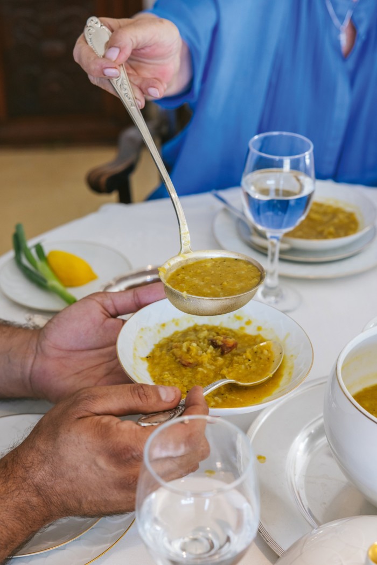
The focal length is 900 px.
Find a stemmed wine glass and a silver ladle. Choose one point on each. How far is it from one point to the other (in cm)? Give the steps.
Stemmed wine glass: pixel (277, 199), depth ~ 92.6 cm
Silver ladle: pixel (185, 251), depth ~ 86.8 cm
Gap in the image plane ~ 10.9 cm
Depth gap = 92.6 - 86.8 = 5.8 cm
Straight-line distance = sqrt(gap in the image plane**2 + depth gap**2) = sqrt(10.9**2 + 5.8**2) = 12.3 cm
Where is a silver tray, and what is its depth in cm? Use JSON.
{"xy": [133, 280], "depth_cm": 96.0}
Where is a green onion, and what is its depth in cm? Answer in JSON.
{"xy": [37, 266], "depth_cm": 99.1}
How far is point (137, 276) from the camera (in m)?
0.961
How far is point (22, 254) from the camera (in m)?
1.035
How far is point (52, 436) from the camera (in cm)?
69.9
